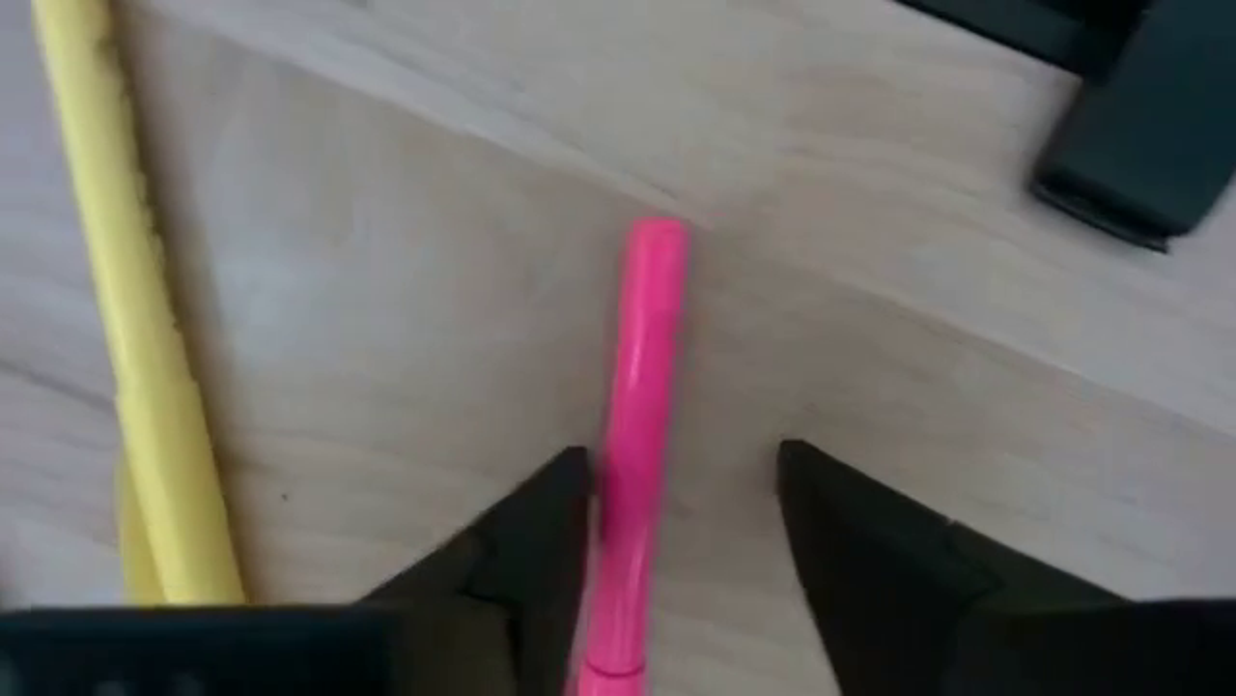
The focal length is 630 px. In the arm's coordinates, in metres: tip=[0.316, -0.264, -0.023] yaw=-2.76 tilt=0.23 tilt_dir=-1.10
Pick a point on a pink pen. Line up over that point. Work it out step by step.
Pink pen: pixel (642, 389)
Where the gripper would land: (681, 464)
Gap right in the image ≈ -0.007 m
Gap up in the image ≈ 0.017 m
Image right, in the arm's axes = (cos(yaw), sin(yaw)) = (cos(-2.76), sin(-2.76)) = (-0.928, -0.372)
Image up, in the arm's axes = (-sin(yaw), cos(yaw)) = (0.372, -0.928)
Move = gap right × image right + gap up × image up = -0.007 × (-0.928, -0.372) + 0.017 × (0.372, -0.928) = (0.013, -0.013) m
New position = tip + move = (0.316, -0.264) + (0.013, -0.013) = (0.329, -0.277) m
Length of the move = √(0.013² + (-0.013)²) = 0.018 m
Lined up to begin with (within 0.02 m)? 0.018 < 0.02, so yes
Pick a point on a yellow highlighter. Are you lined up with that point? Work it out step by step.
Yellow highlighter: pixel (136, 329)
Where the gripper would land: (681, 464)
Gap right in the image ≈ -0.077 m
Gap up in the image ≈ 0.026 m
Image right, in the arm's axes = (cos(yaw), sin(yaw)) = (cos(-2.76), sin(-2.76)) = (-0.928, -0.372)
Image up, in the arm's axes = (-sin(yaw), cos(yaw)) = (0.372, -0.928)
Move = gap right × image right + gap up × image up = -0.077 × (-0.928, -0.372) + 0.026 × (0.372, -0.928) = (0.081, 0.005) m
New position = tip + move = (0.316, -0.264) + (0.081, 0.005) = (0.397, -0.259) m
Length of the move = √(0.081² + 0.005²) = 0.081 m
Lined up (within 0.02 m)? 0.081 ≥ 0.02, so no
